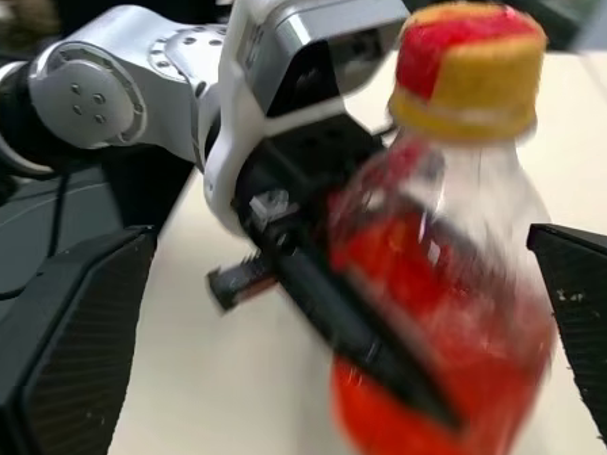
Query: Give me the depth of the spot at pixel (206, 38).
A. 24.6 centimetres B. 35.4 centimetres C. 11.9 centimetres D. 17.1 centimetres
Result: A
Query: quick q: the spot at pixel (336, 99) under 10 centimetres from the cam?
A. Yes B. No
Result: B
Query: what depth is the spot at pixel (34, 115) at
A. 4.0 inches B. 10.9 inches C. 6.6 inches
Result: B
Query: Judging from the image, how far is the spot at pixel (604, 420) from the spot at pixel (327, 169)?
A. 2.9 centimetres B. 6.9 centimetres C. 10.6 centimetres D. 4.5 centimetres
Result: C
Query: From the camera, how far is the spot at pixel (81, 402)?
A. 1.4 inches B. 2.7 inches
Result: B
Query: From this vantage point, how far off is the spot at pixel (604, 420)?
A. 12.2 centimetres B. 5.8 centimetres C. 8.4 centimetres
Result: C
